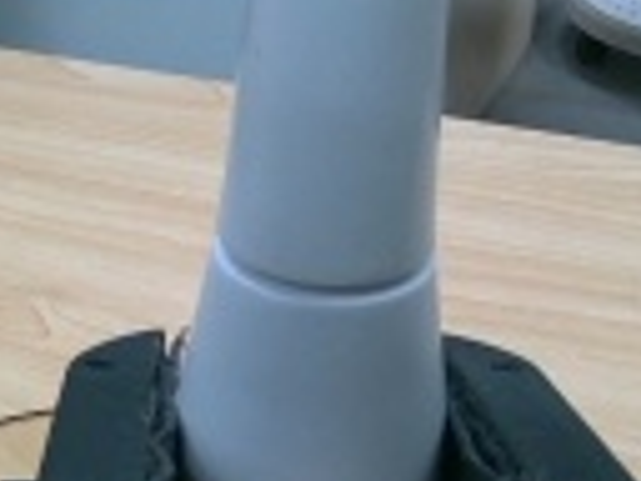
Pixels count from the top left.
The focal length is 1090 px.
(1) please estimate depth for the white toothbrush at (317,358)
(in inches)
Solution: 3.2 inches.
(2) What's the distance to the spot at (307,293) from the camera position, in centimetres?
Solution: 8.2 centimetres.
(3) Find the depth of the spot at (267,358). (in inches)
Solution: 3.3 inches.
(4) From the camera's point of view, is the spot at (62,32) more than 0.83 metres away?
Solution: Yes.
